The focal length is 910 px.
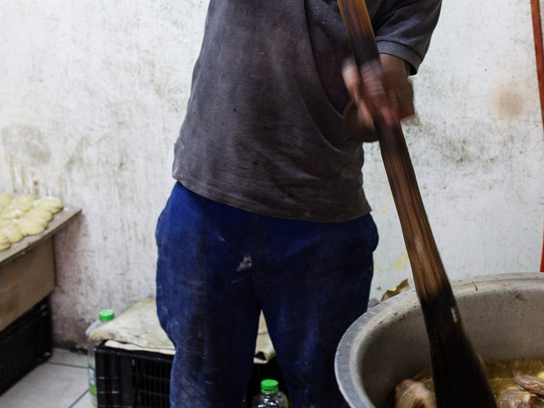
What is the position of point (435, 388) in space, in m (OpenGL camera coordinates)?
(0.26, -0.30, -1.46)

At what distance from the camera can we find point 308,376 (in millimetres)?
2106

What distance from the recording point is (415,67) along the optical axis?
1846 millimetres

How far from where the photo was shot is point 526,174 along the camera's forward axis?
9.18 ft

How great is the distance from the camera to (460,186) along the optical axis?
9.46ft

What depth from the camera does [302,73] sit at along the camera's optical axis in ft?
6.04

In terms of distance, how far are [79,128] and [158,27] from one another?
19.6 inches

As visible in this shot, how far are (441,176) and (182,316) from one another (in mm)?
1170

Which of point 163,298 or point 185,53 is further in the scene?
point 185,53

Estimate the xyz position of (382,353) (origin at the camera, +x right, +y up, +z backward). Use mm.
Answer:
(182, -243, -1492)

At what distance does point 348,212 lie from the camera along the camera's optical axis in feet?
6.56

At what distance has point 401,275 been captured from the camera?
302 cm

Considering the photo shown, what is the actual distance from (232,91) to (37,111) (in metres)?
1.66

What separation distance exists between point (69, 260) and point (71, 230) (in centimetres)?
12

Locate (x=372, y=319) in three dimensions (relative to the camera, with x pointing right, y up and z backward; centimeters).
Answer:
(16, -18, -147)

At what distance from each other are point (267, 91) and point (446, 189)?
3.94 ft

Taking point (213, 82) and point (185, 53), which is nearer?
point (213, 82)

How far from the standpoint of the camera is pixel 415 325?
155cm

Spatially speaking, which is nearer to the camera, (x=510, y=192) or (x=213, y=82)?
(x=213, y=82)

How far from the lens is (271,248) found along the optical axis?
199cm

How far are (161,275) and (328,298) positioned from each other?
1.23 ft
